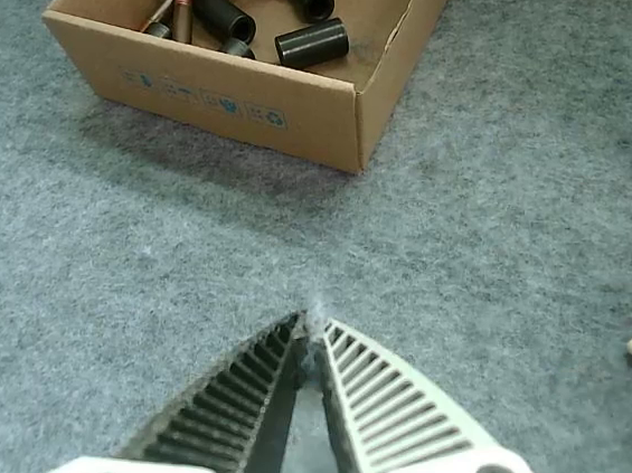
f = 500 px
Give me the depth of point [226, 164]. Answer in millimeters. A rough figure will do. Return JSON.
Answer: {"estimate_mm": 241}
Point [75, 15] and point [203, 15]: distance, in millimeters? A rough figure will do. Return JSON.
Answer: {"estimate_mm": 64}
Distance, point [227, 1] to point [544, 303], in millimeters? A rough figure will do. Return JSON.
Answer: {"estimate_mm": 218}
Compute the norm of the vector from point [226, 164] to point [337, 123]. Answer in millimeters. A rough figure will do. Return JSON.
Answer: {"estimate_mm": 64}
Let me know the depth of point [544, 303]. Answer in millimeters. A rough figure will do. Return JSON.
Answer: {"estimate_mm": 194}
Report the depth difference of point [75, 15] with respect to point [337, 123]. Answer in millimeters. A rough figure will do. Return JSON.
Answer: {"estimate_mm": 41}
